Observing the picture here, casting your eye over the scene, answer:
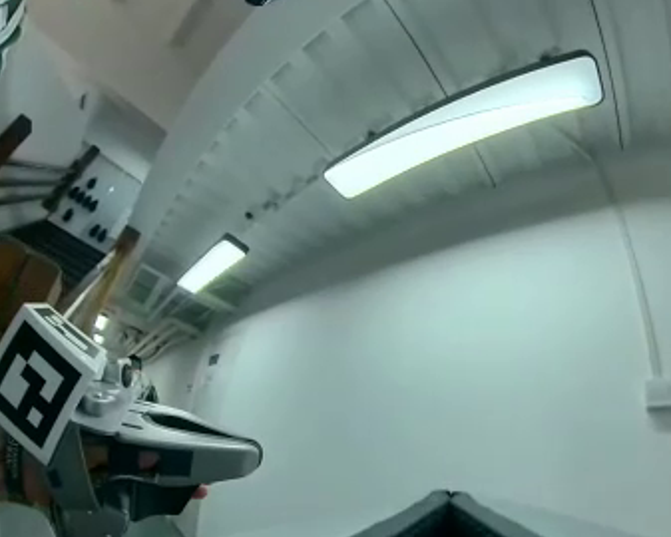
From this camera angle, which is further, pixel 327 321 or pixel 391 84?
pixel 327 321

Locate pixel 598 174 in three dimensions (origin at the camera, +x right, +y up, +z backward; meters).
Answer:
(1.067, 0.500, -1.001)

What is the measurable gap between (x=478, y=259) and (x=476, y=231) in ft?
0.572

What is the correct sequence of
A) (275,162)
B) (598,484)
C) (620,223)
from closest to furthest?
1. (598,484)
2. (620,223)
3. (275,162)

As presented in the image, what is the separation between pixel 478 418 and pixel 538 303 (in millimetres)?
471

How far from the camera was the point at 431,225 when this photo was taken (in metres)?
1.580

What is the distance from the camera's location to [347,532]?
933 mm

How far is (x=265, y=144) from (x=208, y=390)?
210.5 cm

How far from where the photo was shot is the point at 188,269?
2.332m

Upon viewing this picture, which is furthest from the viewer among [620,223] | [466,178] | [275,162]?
[275,162]

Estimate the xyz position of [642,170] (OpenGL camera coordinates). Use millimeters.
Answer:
(1187, 526, -853)

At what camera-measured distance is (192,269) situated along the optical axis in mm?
2282

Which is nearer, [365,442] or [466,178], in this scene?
[365,442]

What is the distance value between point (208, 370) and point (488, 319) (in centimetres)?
270.0

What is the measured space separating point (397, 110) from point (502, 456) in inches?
57.34

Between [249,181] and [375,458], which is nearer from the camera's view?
[375,458]

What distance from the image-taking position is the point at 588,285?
78.2cm

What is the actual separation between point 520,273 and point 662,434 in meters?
0.760

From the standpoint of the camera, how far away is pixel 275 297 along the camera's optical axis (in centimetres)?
247.4

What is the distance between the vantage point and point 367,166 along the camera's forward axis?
121.8cm

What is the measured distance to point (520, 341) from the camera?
0.860m

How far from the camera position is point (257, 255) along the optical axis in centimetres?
252.5

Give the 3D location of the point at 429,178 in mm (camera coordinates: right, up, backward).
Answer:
(457, 488, -1555)
